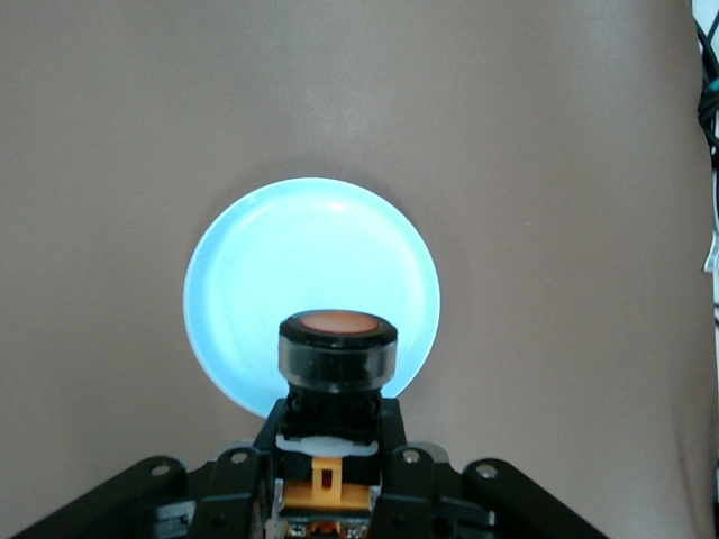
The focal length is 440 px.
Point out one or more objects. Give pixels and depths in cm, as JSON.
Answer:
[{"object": "switch", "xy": [336, 366], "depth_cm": 11.8}]

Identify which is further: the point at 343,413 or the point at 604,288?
the point at 604,288

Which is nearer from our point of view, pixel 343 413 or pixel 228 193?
pixel 343 413

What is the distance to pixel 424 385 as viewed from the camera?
1.158 feet

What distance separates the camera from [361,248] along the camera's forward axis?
1.077 feet

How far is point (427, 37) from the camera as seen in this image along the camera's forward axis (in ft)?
1.026

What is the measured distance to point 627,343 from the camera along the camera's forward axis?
35.7cm

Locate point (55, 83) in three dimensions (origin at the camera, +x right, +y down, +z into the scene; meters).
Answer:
(-0.216, -0.134, 0.303)

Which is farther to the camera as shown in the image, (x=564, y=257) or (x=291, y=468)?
(x=564, y=257)

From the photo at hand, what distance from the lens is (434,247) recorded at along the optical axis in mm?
336

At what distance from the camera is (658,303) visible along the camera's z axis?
1.159 ft

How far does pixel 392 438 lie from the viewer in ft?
0.425

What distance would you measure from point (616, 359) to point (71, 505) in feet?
1.249

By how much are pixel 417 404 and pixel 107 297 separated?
25.6 cm

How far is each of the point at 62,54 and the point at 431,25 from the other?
260mm

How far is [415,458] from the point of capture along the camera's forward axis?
0.384 feet

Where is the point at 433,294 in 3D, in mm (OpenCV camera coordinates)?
(53, 15, 328)

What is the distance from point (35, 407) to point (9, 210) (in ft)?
0.498
